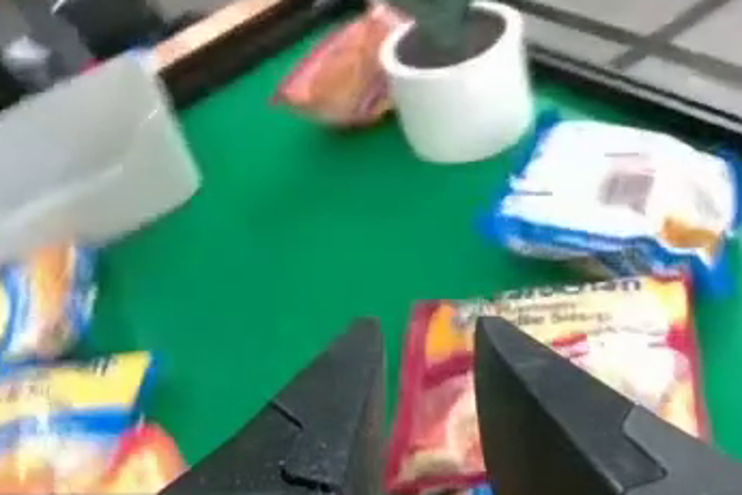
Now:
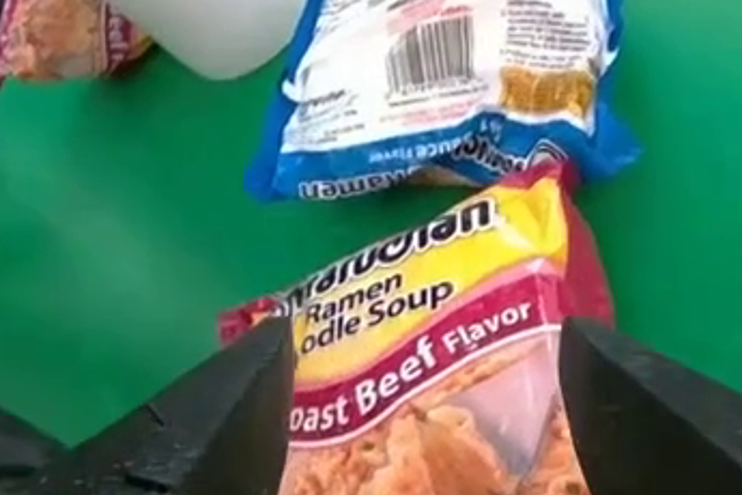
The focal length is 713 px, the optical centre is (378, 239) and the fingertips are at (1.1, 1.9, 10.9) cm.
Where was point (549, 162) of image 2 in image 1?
[679, 276]
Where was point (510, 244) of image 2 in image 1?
[653, 305]
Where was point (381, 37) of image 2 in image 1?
[595, 170]
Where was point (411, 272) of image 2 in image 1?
[584, 302]
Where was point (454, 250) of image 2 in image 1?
[615, 299]
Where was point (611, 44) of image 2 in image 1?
[735, 226]
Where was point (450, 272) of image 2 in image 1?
[611, 309]
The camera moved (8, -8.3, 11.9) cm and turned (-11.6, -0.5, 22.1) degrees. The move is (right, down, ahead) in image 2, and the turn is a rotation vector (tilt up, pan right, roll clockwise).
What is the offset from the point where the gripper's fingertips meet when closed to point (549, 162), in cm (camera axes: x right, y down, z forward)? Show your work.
Match in image 1: (679, 276)
Lens distortion: small
Corrected for the turn = (679, 276) rotated by (11.6, 0.5, -22.1) degrees = (658, 13)
Disparity in y = 13 - 162 = -149 px
Pixels from centre = 13 - 239 = -226 px
Depth = (focal length * move down - pixels from centre * move ahead) / disparity = (713 * (-8.3) - (-226) * 11.9) / (-149) = (-5917.9 - (-2689.4)) / (-149) = -3228.5 / (-149) = 21.7 cm
Right of the camera = (x - centre x) * depth / focal length = (549 - 378) * 21.7 / 713 = 5.2 cm
Down from the camera = (y - centre y) * depth / focal length = (162 - 239) * 21.7 / 713 = -2.3 cm
From the fingertips = (right, down, depth) - fingertips = (5.2, -2.3, 21.7) - (1.1, 1.9, 10.9) = (4.1, -4.2, 10.8) cm
Between the fingers? no
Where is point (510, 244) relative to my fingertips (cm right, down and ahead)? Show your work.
Match in image 1: (653, 305)
Lens distortion: small
Corrected for the turn = (653, 305) rotated by (11.6, 0.5, -22.1) degrees = (642, 52)
Disparity in y = 52 - 244 = -192 px
Pixels from centre = 52 - 239 = -187 px
Depth = (focal length * move down - pixels from centre * move ahead) / disparity = (713 * (-8.3) - (-187) * 11.9) / (-192) = (-5917.9 - (-2225.3)) / (-192) = -3692.6 / (-192) = 19.2 cm
Right of the camera = (x - centre x) * depth / focal length = (510 - 378) * 19.2 / 713 = 3.6 cm
Down from the camera = (y - centre y) * depth / focal length = (244 - 239) * 19.2 / 713 = 0.1 cm
From the fingertips = (right, down, depth) - fingertips = (3.6, 0.1, 19.2) - (1.1, 1.9, 10.9) = (2.5, -1.8, 8.3) cm
Between the fingers? no
